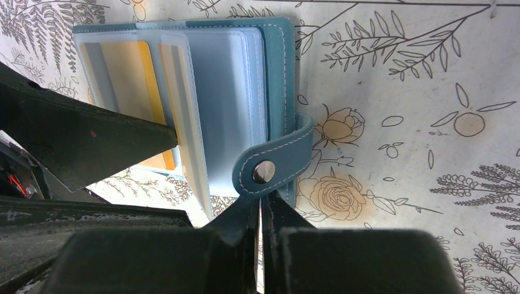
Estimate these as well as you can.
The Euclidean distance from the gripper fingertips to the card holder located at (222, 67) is seven centimetres.
